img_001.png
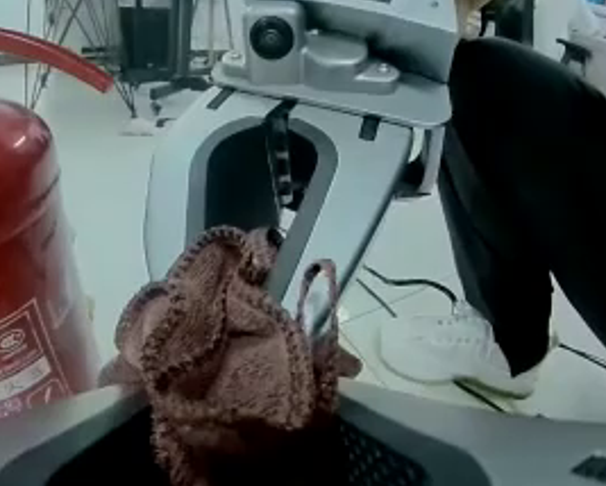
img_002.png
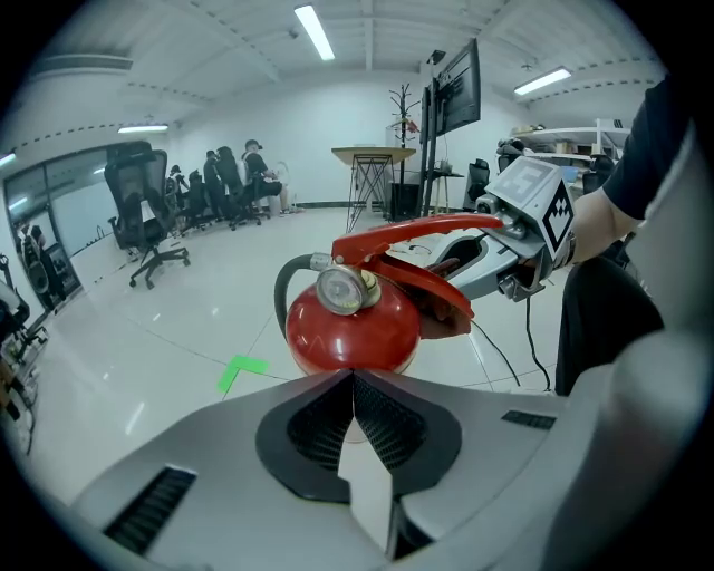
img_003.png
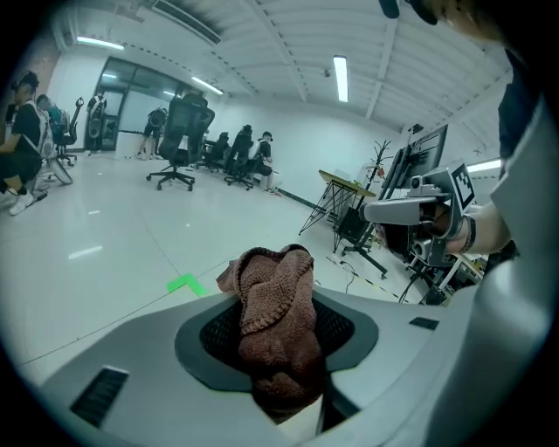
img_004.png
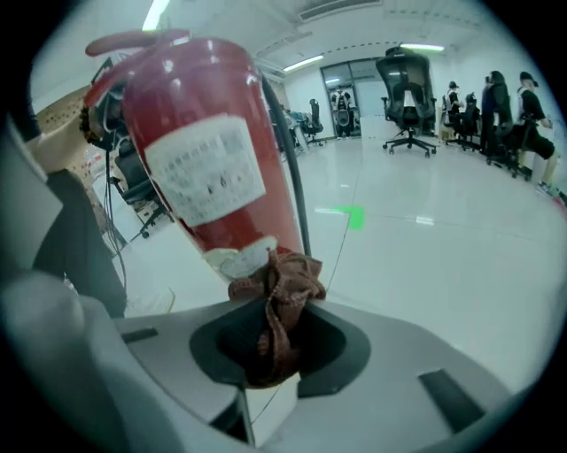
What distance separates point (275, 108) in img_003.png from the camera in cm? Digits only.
333.9
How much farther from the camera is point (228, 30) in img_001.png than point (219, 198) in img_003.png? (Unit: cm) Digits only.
102.6
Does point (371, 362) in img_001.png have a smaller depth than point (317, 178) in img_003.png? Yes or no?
Yes.
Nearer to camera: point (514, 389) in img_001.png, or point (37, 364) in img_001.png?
point (37, 364) in img_001.png
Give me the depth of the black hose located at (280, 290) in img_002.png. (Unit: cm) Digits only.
17.6
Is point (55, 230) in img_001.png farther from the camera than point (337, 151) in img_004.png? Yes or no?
No.
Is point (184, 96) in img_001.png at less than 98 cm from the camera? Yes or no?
No.
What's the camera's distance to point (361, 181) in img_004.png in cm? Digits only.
70.3
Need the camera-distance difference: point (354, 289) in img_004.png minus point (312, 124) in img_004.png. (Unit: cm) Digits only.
-267.0
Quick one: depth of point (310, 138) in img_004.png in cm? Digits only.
343.4
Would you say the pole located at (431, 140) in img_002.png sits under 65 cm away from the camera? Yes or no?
No.
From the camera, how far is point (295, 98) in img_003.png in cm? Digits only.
303.2
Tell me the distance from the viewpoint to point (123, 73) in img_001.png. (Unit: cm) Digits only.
191.4
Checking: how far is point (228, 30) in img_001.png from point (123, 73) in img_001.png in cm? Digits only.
124.0
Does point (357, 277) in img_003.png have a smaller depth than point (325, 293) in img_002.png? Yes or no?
No.
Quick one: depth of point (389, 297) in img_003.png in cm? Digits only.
89.3
